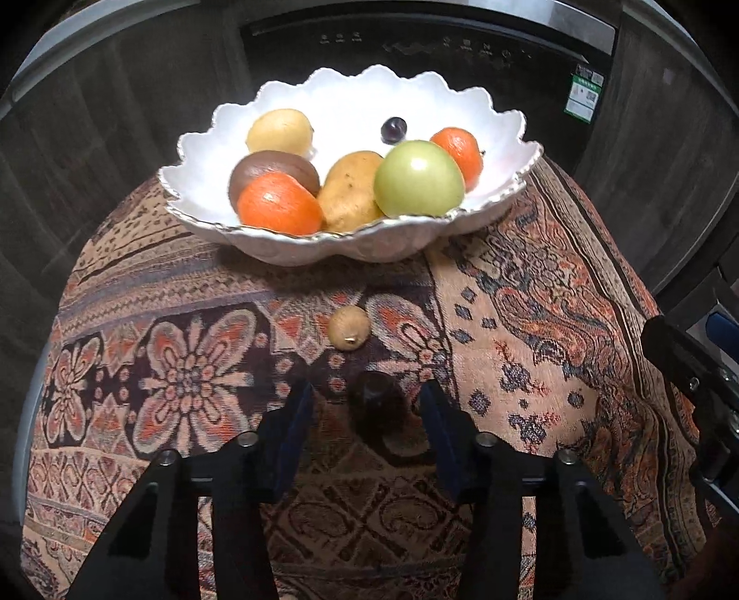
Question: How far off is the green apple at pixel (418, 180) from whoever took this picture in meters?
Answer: Roughly 0.121 meters from the viewpoint.

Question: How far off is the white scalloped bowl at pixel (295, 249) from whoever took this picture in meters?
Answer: Roughly 0.118 meters from the viewpoint.

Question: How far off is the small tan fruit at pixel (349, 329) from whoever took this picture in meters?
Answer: Roughly 0.136 meters from the viewpoint.

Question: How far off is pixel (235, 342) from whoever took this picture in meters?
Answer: Roughly 0.154 meters from the viewpoint.

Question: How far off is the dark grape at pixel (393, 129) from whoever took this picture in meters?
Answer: Roughly 0.226 meters from the viewpoint.

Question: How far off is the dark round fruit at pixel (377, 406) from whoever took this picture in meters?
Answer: Roughly 0.116 meters from the viewpoint.

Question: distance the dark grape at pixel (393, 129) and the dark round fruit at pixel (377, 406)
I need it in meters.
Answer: Best guess: 0.240 meters.

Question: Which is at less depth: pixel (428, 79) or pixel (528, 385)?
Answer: Pixel (528, 385).

